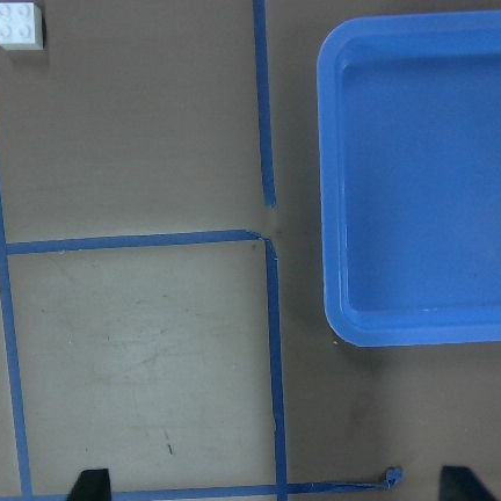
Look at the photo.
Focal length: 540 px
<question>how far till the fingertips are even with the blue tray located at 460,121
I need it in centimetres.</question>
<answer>31.8 cm</answer>
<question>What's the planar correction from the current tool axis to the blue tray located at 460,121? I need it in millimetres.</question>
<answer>Right: 181 mm and up: 162 mm</answer>
